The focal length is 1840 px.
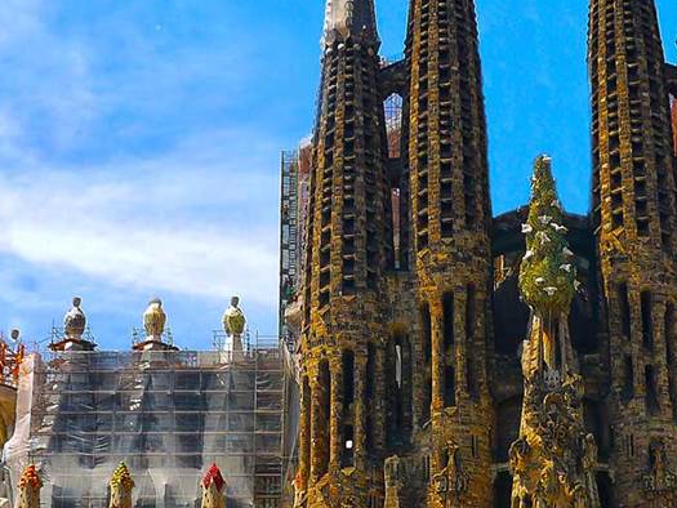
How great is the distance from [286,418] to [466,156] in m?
11.7

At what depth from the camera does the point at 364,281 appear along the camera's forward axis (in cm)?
4681

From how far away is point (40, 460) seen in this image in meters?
57.7

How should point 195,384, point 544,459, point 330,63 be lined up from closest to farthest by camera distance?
1. point 544,459
2. point 330,63
3. point 195,384

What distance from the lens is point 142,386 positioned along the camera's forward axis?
59.1 m

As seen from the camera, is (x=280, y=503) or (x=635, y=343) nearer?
(x=635, y=343)

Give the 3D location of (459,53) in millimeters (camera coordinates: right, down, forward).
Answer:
(3184, -5276, 48724)

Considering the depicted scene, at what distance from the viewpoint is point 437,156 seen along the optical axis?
155ft

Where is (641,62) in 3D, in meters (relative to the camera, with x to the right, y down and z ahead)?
(7.81, -4.94, 47.94)

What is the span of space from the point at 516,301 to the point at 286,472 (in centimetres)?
894

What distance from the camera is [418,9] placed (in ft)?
163

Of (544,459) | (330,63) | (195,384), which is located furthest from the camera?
(195,384)

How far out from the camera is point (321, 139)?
49.7m

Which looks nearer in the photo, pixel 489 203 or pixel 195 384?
pixel 489 203

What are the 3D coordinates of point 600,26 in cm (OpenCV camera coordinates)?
(690, -601, 4905)

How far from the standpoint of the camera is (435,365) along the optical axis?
4524 centimetres

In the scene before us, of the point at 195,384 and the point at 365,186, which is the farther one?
the point at 195,384

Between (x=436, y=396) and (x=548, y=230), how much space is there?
16.7ft

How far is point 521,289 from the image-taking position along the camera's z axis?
45.6 metres

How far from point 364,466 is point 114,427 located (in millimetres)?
15616

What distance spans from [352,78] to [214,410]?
13.7 m

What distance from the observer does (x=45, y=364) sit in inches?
2345

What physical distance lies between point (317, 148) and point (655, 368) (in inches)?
440
